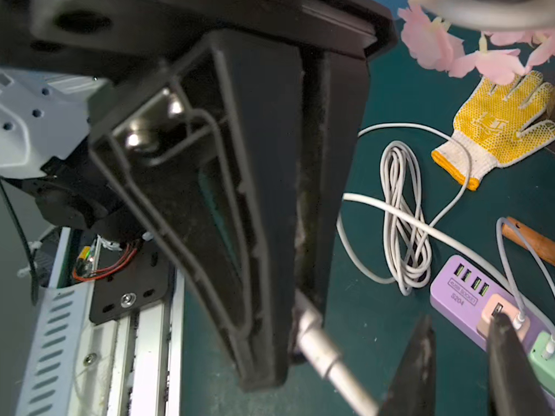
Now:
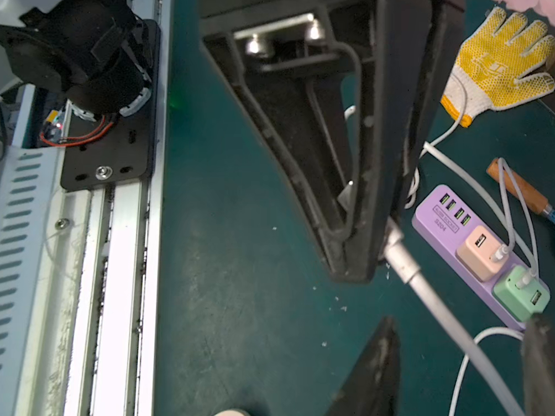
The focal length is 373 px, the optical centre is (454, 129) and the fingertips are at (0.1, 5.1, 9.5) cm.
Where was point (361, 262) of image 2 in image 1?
[267, 360]
